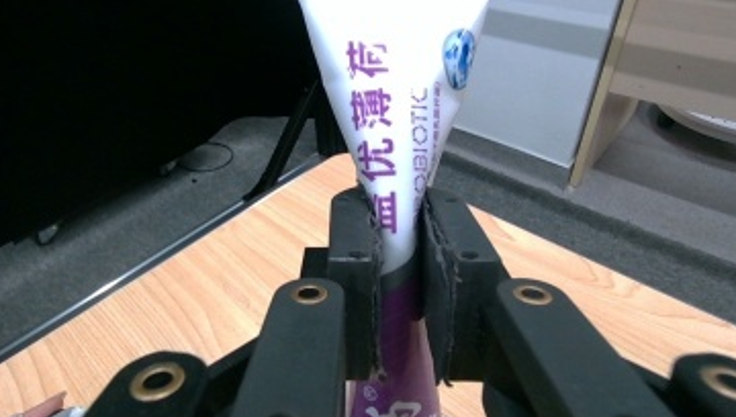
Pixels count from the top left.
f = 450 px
The range from the camera to point (571, 281) is 0.352 meters.
Along the camera's viewing axis, point (471, 21) is 0.081 meters out.
By my estimate, point (471, 88) is 1.459 meters from the camera.
